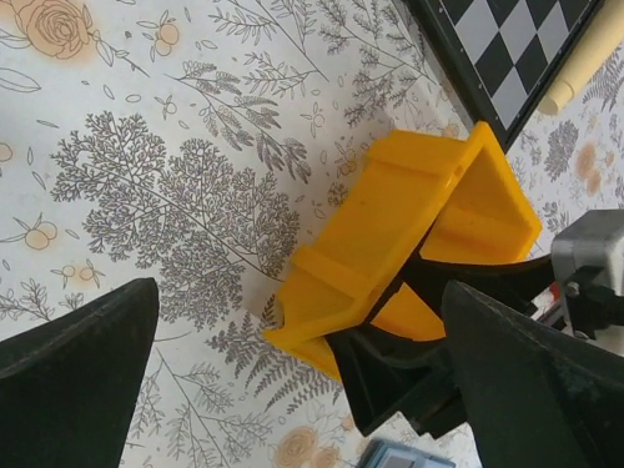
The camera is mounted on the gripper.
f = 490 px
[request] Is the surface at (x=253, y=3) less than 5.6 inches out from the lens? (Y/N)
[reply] N
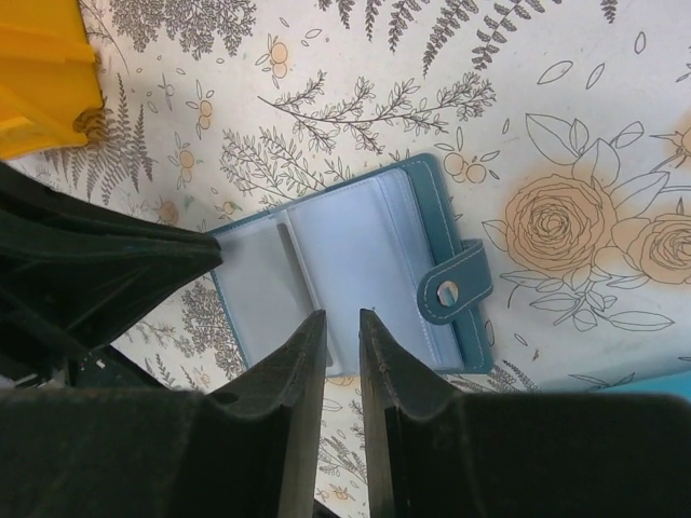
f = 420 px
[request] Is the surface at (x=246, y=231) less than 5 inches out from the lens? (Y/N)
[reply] N
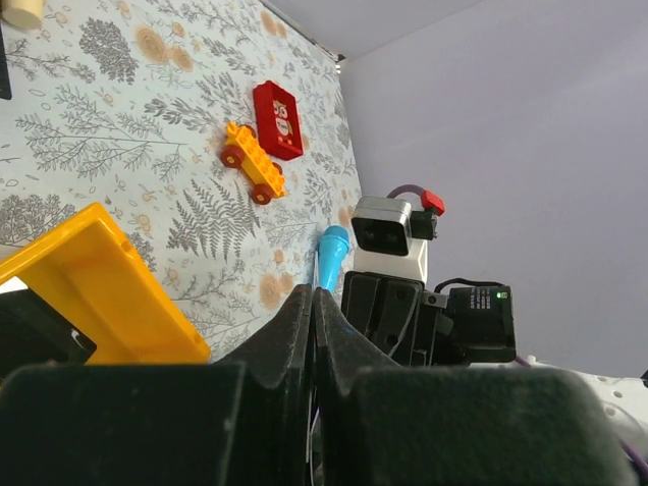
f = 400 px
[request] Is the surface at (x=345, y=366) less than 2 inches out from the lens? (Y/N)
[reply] N
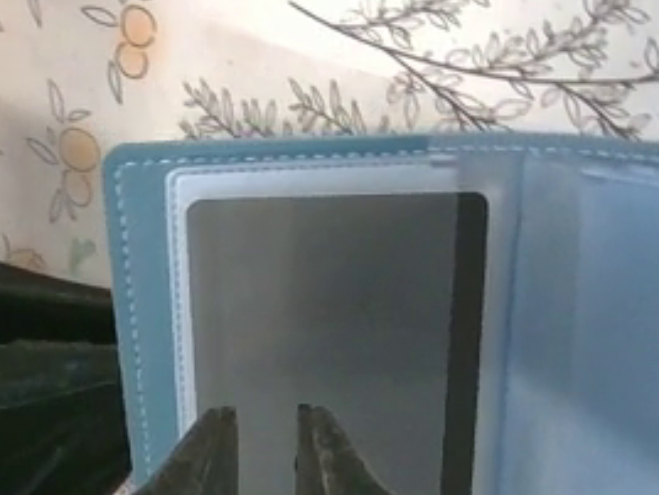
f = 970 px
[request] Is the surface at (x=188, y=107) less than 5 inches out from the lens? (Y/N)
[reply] N
